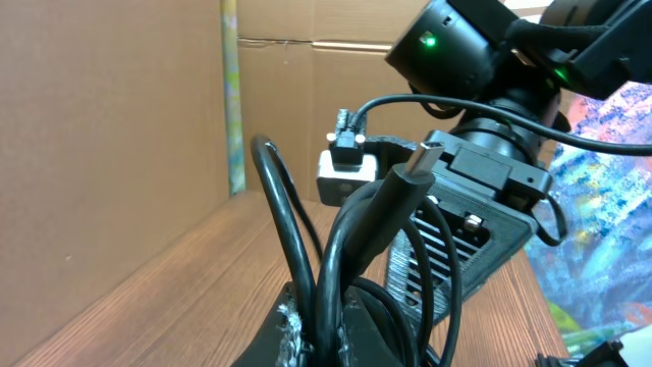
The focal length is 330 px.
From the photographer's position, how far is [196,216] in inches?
33.55

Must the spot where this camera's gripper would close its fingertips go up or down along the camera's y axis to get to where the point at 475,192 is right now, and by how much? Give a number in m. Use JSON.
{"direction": "up", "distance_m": 0.030}

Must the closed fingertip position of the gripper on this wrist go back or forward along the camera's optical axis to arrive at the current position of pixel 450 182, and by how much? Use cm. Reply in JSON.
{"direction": "forward", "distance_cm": 6.8}

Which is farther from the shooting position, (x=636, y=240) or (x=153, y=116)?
(x=636, y=240)

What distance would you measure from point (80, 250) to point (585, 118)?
1.05m

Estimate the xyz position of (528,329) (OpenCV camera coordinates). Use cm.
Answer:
(35.3, 25.6, 57.5)

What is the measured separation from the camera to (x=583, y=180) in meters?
0.78

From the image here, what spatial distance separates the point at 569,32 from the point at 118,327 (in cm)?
68.6

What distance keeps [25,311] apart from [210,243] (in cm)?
34.0

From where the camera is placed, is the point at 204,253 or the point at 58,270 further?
the point at 204,253

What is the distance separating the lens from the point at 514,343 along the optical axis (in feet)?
1.80

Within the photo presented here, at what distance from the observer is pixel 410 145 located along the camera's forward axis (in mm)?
209

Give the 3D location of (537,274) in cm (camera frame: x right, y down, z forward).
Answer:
(57.5, 24.8, 89.8)

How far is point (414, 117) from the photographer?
816 millimetres

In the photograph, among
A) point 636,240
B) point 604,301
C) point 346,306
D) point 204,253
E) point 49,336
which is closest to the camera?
point 346,306

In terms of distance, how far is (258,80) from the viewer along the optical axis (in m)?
0.90

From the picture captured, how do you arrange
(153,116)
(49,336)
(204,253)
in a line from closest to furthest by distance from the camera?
(49,336), (153,116), (204,253)

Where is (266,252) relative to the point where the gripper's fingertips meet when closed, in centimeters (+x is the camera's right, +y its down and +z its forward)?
(-13.7, 12.2, 66.1)

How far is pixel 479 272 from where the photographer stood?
152 millimetres

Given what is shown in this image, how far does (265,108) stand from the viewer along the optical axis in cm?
93.0

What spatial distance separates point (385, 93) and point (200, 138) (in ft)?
1.54

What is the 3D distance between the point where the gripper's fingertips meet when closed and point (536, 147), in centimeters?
17.9

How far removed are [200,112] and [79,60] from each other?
0.31m

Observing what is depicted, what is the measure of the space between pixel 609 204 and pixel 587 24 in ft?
2.67

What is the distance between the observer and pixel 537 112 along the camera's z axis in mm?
212

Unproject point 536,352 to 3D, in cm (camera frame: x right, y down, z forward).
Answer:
(34.1, 27.4, 53.3)

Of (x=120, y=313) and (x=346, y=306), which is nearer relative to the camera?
(x=346, y=306)
